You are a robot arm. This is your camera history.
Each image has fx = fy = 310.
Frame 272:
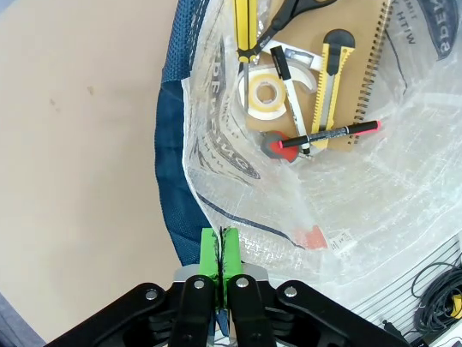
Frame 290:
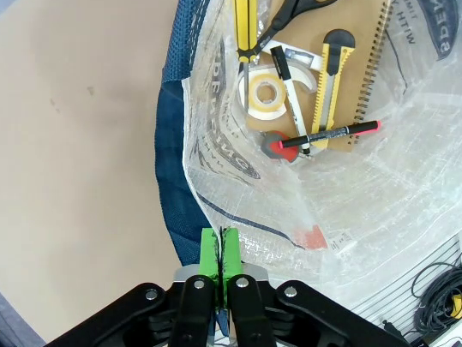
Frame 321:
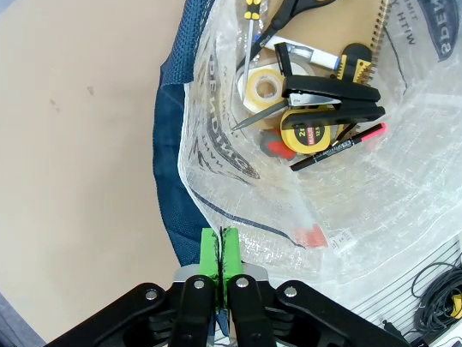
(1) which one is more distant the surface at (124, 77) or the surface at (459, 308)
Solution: the surface at (459, 308)
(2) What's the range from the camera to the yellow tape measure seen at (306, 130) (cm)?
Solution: about 34.6 centimetres
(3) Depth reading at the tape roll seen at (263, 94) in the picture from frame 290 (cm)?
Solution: about 38.2 centimetres
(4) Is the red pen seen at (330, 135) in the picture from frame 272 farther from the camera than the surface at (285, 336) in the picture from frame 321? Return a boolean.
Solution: true
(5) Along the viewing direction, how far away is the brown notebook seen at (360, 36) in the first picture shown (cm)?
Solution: about 31.8 centimetres
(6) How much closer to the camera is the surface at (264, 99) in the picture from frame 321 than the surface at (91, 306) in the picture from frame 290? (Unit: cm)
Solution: 8.7 centimetres
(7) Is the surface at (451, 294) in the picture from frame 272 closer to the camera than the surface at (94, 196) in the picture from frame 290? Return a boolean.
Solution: false
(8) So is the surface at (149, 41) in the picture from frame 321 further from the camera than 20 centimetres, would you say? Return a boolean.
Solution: true
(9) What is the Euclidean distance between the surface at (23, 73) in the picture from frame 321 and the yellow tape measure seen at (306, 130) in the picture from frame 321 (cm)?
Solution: about 38.7 centimetres
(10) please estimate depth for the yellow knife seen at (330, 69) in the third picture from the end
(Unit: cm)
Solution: about 32.5 centimetres
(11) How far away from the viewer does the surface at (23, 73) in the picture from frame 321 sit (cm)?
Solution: about 34.9 centimetres
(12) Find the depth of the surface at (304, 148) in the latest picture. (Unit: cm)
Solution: about 35.7 centimetres
